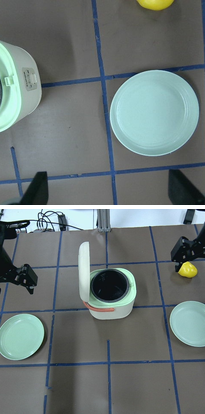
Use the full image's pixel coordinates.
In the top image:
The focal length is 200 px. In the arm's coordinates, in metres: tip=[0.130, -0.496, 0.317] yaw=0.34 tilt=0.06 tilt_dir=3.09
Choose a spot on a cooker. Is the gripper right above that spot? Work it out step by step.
Cooker: pixel (27, 92)
Spot straight below the gripper: (104, 114)
Gap right in the picture: about -0.137 m
Gap up in the picture: about 0.061 m
Picture right, in the arm's axes = (cos(yaw), sin(yaw)) = (cos(0.34), sin(0.34)) = (0.943, 0.333)
Picture up, in the arm's axes = (-sin(yaw), cos(yaw)) = (-0.333, 0.943)
Move = gap right * picture right + gap up * picture up = -0.137 * (0.943, 0.333) + 0.061 * (-0.333, 0.943) = (-0.150, 0.012) m
Target = tip + move = (0.130, -0.496) + (-0.150, 0.012) = (-0.020, -0.484) m
Distance to move = sqrt((-0.150)^2 + 0.012^2) = 0.150 m
Lined up (within 0.02 m)? 0.150 >= 0.02, so no
